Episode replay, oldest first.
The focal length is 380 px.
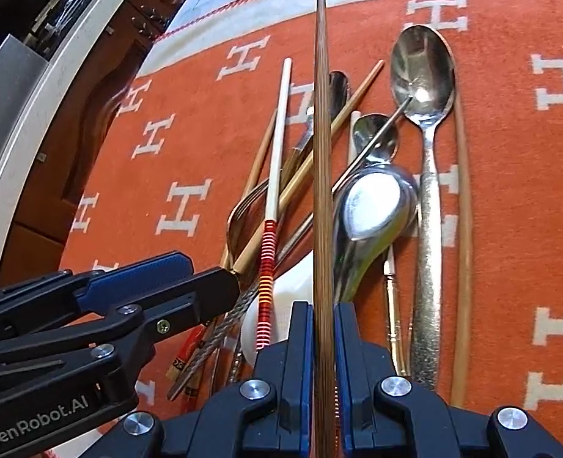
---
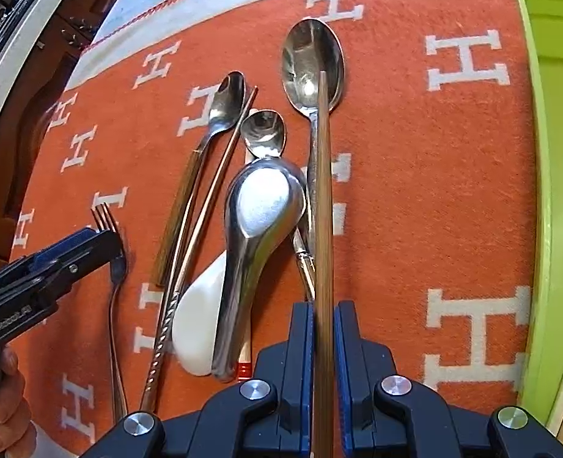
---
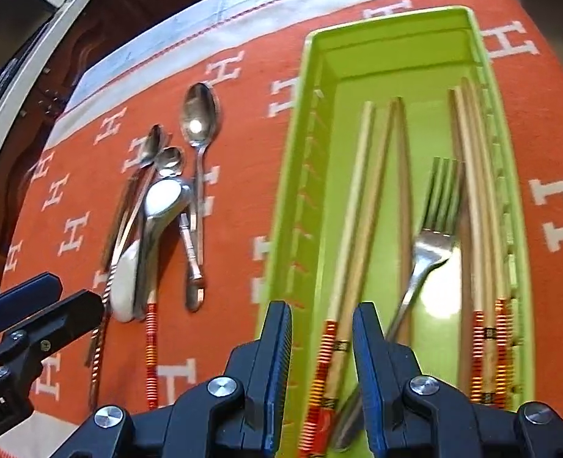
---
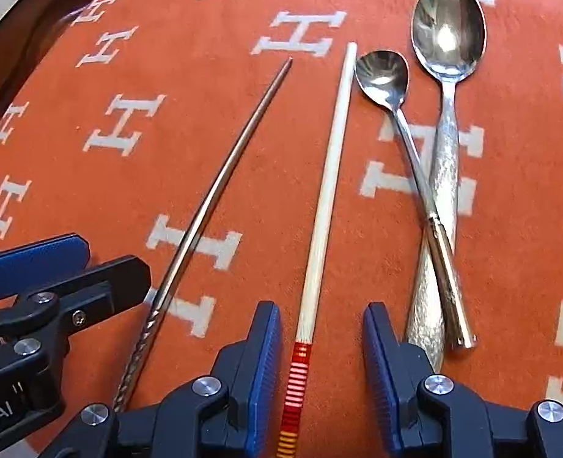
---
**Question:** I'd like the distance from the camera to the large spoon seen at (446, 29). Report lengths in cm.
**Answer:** Looks like 15.4 centimetres.

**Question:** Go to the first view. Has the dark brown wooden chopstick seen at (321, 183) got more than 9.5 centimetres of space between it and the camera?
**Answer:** Yep.

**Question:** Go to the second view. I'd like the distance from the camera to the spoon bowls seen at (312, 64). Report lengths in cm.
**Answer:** Its depth is about 20.1 centimetres.

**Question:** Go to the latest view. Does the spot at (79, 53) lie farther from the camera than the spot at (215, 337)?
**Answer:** Yep.

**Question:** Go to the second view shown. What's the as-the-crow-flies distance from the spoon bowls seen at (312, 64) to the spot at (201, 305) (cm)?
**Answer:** I get 14.5 centimetres.

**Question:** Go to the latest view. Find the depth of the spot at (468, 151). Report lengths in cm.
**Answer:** About 14.3 centimetres.

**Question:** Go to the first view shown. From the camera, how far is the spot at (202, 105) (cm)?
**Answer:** It's about 32.1 centimetres away.

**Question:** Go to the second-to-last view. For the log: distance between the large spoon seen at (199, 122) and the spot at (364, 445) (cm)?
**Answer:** Looks like 27.6 centimetres.

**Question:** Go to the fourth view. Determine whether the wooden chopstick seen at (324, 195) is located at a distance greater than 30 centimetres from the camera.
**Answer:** Nope.

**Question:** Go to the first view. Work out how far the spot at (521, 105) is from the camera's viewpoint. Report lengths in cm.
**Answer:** It's 16.7 centimetres away.

